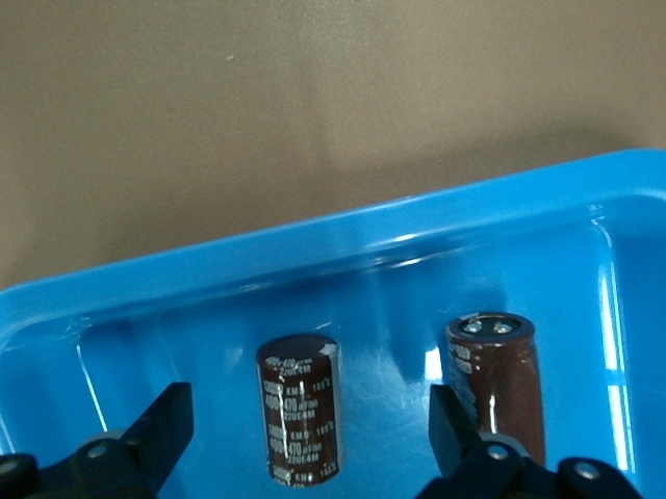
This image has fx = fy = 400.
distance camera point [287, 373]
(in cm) 13.5 cm
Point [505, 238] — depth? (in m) 0.153 m
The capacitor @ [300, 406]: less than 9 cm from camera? no
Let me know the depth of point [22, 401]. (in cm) 14.3 cm
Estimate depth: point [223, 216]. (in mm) 155 mm
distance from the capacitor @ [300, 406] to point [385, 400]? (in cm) 4.4 cm
